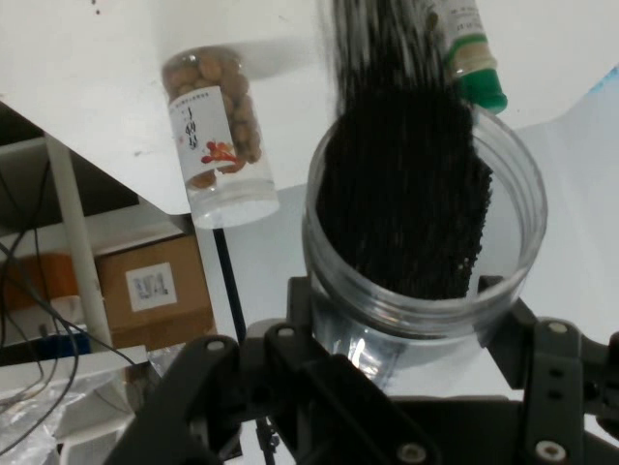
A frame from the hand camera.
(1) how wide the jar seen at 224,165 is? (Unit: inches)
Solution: 2.4 inches
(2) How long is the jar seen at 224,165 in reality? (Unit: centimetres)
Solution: 12.9 centimetres
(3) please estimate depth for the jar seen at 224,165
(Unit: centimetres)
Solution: 40.2 centimetres
